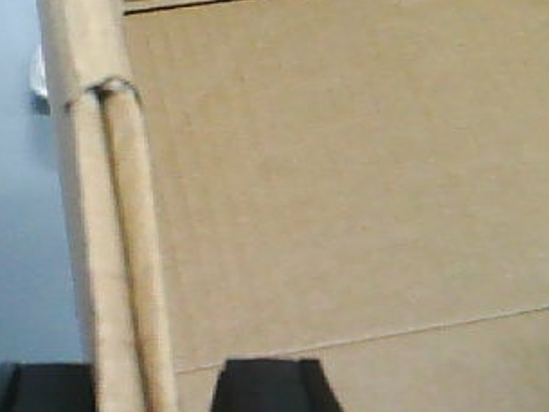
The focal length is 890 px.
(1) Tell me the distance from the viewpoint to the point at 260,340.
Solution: 29.6cm
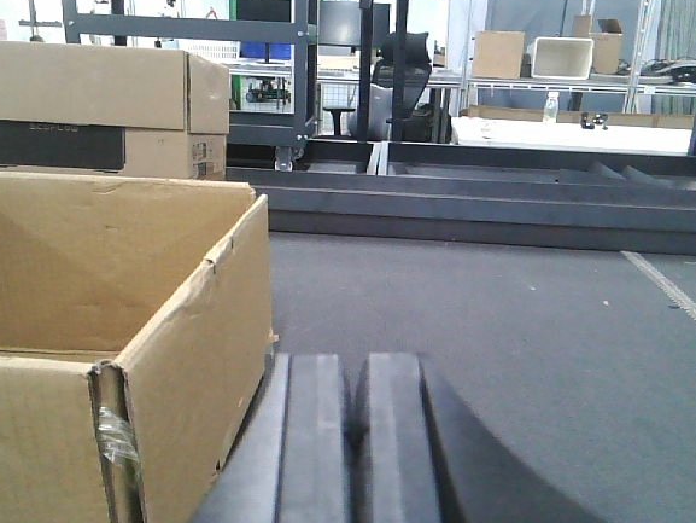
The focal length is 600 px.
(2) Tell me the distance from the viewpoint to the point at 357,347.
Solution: 69.4cm
